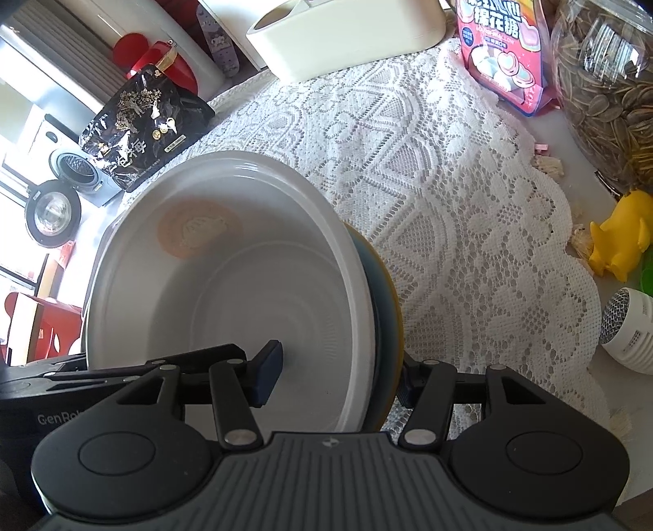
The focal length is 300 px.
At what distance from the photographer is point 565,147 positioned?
0.572ft

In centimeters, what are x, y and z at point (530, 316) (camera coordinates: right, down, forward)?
(11.8, 2.4, 15.1)

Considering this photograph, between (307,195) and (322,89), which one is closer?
(307,195)

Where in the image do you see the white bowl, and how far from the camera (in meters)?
[229, 286], 0.157 meters

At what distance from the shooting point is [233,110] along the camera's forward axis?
0.418 m

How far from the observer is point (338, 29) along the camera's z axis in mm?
268

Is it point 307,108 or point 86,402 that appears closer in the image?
point 86,402

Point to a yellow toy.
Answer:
(620,241)

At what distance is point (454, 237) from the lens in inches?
7.60

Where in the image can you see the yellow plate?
(394, 310)

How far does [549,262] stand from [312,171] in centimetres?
21.7

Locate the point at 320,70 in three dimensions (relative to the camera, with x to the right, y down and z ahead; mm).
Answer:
(-12, -268, 333)

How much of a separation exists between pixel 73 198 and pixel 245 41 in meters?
1.667

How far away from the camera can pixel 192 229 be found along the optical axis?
139 millimetres

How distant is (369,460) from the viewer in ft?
0.161

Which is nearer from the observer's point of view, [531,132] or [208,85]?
[531,132]

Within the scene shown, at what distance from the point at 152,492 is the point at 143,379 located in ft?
0.148

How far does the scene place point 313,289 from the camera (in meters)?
0.141

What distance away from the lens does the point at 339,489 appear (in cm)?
4.2

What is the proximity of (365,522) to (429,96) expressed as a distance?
0.318 metres
